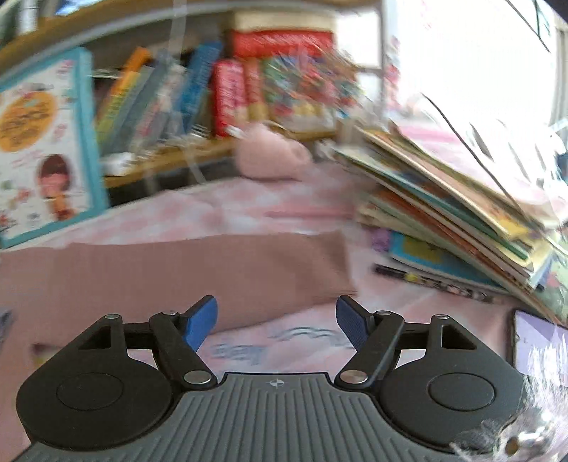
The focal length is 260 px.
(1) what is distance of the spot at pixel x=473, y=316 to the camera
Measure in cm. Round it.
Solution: approx. 16 centimeters
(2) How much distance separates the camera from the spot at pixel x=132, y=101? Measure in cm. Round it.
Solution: approx. 36 centimeters
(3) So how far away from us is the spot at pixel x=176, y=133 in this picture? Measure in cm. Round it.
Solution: approx. 42 centimeters
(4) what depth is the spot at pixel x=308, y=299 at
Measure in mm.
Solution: approx. 195 millimeters
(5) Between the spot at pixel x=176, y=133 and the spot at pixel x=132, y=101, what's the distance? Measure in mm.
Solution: approx. 103 millimeters
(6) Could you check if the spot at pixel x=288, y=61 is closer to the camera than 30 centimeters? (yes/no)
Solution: no
